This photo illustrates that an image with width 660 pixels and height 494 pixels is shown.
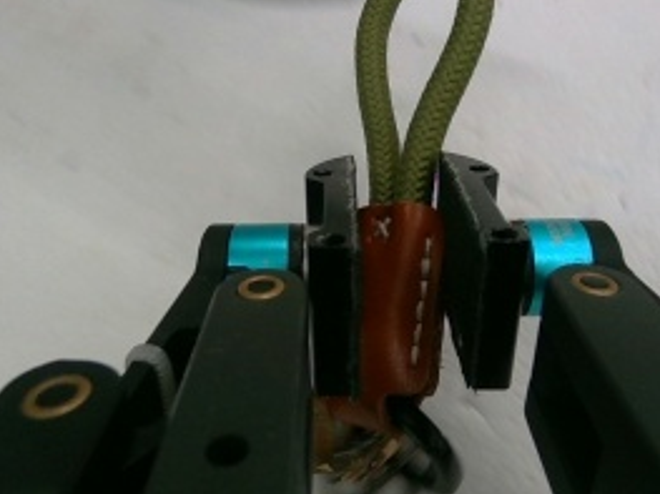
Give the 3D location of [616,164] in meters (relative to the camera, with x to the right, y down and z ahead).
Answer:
(0.074, -0.021, 0.137)

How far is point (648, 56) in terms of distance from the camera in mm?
148

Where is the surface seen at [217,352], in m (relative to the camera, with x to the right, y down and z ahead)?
(-0.013, 0.012, 0.064)

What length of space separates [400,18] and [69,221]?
11.9 cm

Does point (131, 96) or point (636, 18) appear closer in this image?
point (636, 18)

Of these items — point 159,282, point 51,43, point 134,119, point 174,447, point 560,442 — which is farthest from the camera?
point 51,43

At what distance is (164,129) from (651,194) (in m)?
0.139

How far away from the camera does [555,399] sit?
0.073 m

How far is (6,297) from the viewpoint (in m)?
0.156

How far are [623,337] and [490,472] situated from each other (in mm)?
63

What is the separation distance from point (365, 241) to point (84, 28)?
0.515 feet

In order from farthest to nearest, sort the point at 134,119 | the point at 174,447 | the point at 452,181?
the point at 134,119 → the point at 452,181 → the point at 174,447

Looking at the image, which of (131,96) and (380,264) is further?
(131,96)

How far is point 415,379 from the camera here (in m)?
0.098

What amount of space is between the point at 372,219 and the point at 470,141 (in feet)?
0.198

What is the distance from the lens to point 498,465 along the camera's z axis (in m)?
0.114

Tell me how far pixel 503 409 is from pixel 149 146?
0.411 ft

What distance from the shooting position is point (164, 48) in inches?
7.32

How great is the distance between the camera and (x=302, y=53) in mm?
173

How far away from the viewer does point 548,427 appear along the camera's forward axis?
2.99 inches

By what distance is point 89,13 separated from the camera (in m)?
0.201

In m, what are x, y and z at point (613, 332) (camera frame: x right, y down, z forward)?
(0.034, 0.010, 0.064)

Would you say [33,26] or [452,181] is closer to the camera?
[452,181]
